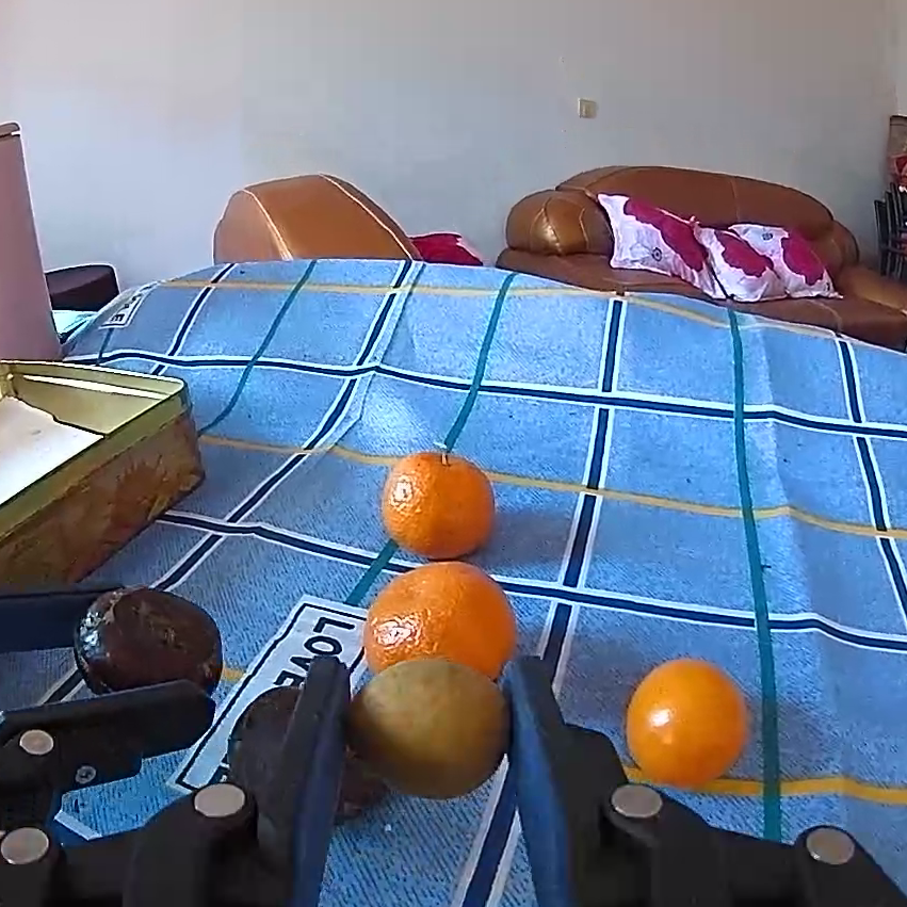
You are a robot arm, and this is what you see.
- Using clock directions with 12 straight ahead, is the dark brown round fruit at x=143, y=636 nearer 3 o'clock or 9 o'clock for someone in front of the camera facing it?
- 3 o'clock
- Which of the yellow-green fruit at x=426, y=723 or the dark brown round fruit at x=143, y=636 would a ball rolled straight from the camera at constant speed take longer to hit, if aimed at each in turn?
- The dark brown round fruit
- If the yellow-green fruit at x=426, y=723 were knocked directly away from the dark brown round fruit at x=143, y=636, would it slide toward the right or left edge of the picture?
- Right
- Suppose the dark brown round fruit at x=143, y=636 and the yellow-green fruit at x=426, y=723 traded spots. Would the dark brown round fruit at x=143, y=636 then be farther from the camera than the yellow-green fruit at x=426, y=723?
- No
